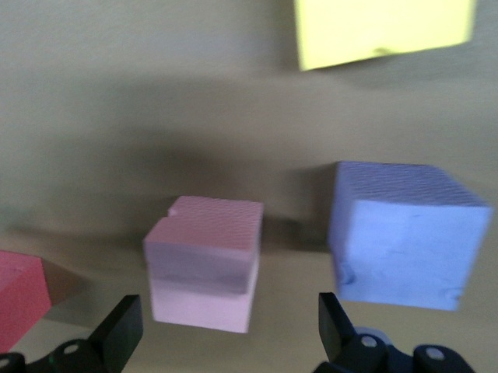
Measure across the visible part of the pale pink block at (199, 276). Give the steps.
Physical size ≈ 8.3 cm
Edges: (195, 326), (206, 197)
Size in the image = √((206 − 195)² + (326 − 197)²) = 129 px
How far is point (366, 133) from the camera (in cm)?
18.2
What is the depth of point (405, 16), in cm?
10.7
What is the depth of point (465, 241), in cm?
13.8
